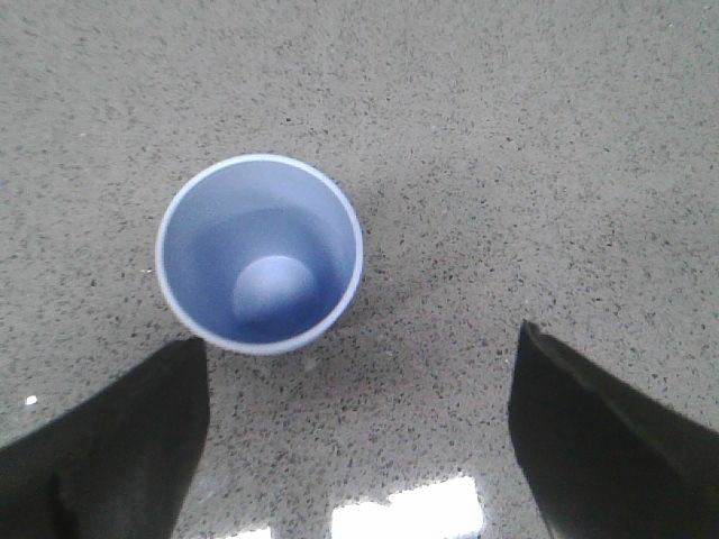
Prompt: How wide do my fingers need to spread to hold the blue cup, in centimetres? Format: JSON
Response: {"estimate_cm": 7.8}

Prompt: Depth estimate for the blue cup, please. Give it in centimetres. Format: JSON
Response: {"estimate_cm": 31.1}

